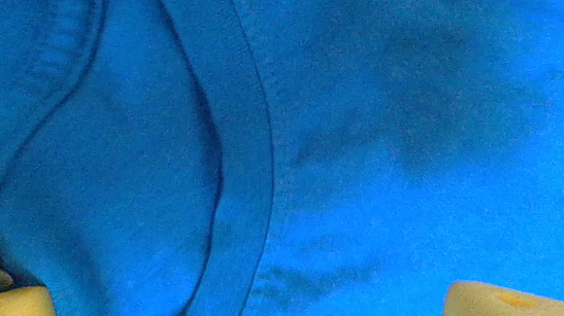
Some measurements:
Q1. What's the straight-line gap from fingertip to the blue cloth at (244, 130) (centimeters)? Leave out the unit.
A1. 4.3

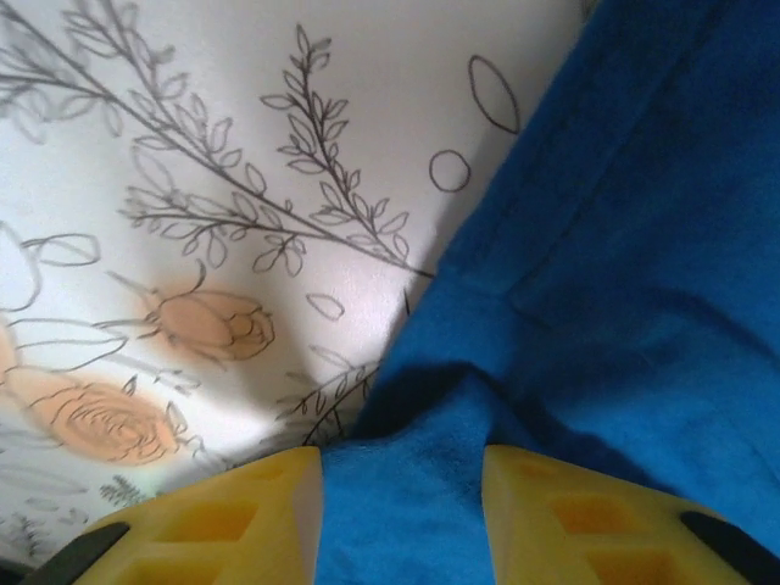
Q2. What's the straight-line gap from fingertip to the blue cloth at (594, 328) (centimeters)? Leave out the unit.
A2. 4.5

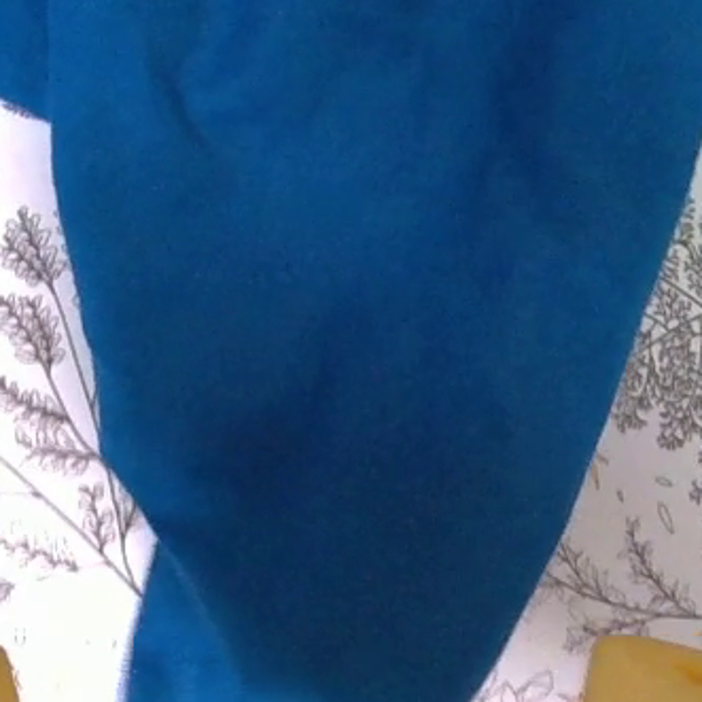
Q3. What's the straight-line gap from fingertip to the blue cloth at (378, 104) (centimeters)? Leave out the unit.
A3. 13.0

